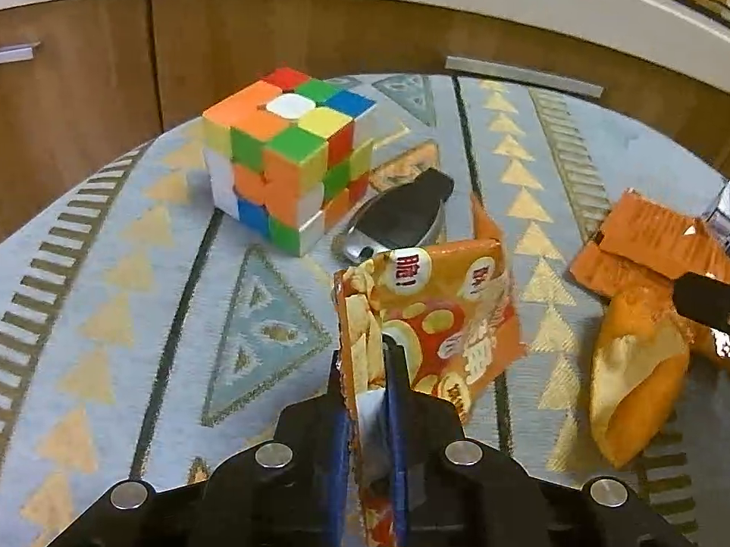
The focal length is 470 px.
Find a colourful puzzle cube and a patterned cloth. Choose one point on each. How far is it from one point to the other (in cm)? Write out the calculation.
Colourful puzzle cube: at (288, 149), depth ≈ 17.0 cm
Patterned cloth: at (133, 334), depth ≈ 17.0 cm
Difference in the image plane ≈ 9.7 cm
Depth difference = 17.0 - 17.0 = 0.0 cm
Straight-line distance = √(difference in the image plane² + depth difference²) = √(9.7² + 0.0²) = 9.7 cm
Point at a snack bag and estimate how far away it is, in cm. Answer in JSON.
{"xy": [444, 299], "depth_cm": 12.7}
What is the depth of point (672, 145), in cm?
31.9
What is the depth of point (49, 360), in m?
0.155
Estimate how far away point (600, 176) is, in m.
0.276
